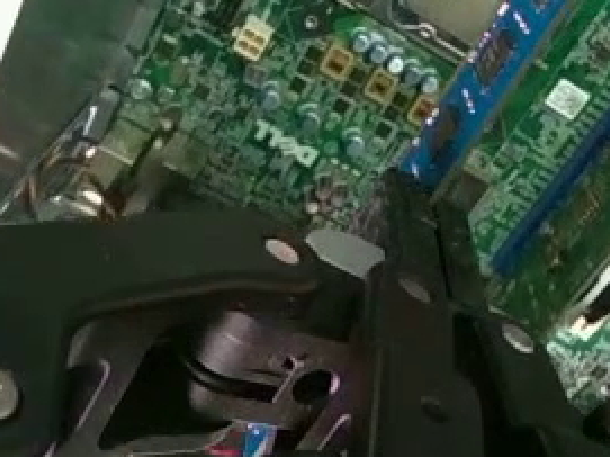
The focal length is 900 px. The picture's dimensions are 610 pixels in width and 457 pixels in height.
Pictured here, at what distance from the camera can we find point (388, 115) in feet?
1.112

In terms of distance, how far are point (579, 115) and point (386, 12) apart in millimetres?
82

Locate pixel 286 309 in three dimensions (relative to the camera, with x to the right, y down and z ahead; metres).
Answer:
(-0.002, 0.011, 0.120)

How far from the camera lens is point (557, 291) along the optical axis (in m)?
0.297

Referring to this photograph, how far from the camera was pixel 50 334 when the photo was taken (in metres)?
0.084

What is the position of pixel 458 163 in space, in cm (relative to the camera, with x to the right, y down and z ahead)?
(2.9, -1.2, 17.1)

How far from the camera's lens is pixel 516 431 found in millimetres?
106

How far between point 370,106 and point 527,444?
0.806 feet

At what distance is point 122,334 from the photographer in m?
0.098

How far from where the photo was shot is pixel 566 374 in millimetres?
383

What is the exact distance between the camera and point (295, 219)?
1.194 feet

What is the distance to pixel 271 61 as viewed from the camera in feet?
1.099

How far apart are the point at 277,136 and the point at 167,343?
241 mm

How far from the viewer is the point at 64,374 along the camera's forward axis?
8.1cm

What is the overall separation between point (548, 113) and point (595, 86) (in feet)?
0.063

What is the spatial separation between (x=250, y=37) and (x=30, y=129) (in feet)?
0.326

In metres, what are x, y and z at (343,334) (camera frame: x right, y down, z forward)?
(0.005, 0.015, 0.122)

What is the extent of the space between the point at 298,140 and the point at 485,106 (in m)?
0.182
